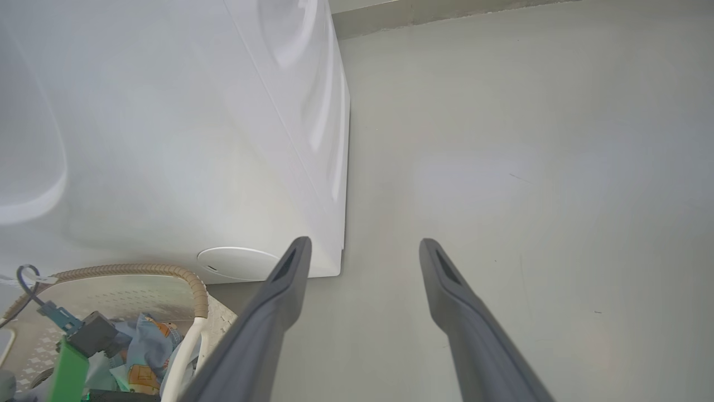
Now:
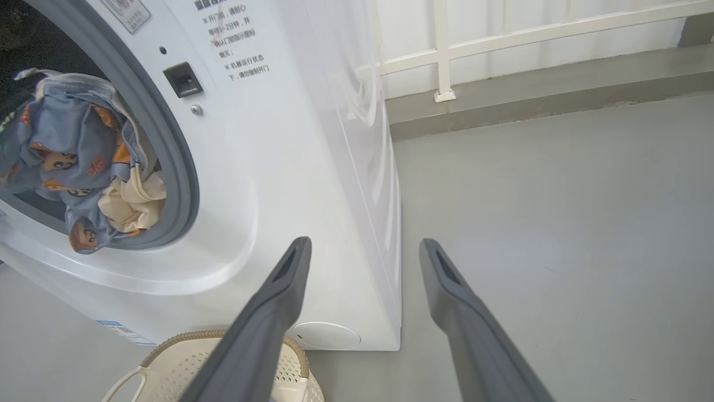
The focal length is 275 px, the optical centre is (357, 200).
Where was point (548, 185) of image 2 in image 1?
[520, 82]
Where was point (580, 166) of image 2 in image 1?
[557, 60]
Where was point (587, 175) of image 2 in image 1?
[564, 70]
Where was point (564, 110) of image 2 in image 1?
[542, 0]
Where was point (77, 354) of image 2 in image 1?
out of view
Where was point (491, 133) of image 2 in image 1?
[459, 26]
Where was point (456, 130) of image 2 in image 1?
[418, 25]
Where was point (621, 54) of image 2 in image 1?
out of view
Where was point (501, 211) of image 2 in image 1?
[465, 113]
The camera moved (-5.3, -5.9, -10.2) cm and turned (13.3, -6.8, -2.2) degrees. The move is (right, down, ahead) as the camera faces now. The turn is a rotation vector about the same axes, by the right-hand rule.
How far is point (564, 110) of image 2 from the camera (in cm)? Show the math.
Match in image 1: (542, 0)
Lens distortion: too large to triangulate
Depth by eye: about 80.1 cm
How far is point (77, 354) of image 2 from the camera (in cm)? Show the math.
Match in image 1: out of view, so can't triangulate
Depth by eye: about 61.1 cm
